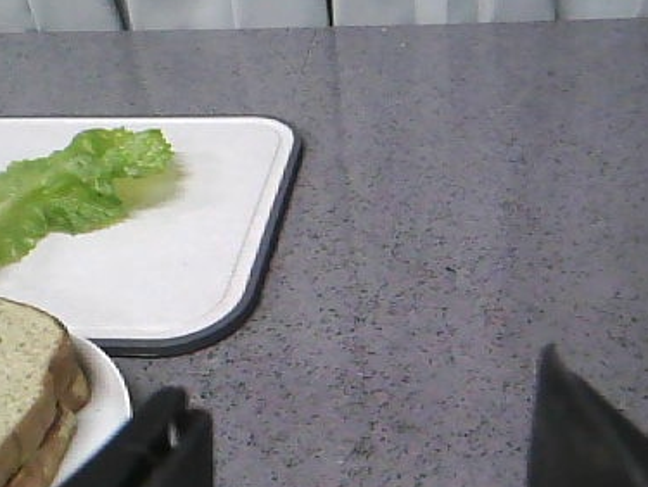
Operator: Tell which is farther away: the point at [40, 95] or the ruffled green lettuce leaf @ [59, 190].
Robot: the point at [40, 95]
Operator: What's the camera's distance to the point at [431, 45]?
Robot: ~28.5 inches
Operator: which is nearer, the point at [586, 137] or the point at [586, 406]
Robot: the point at [586, 406]
Operator: what depth is the point at [514, 441] at
Robot: ~14.8 inches
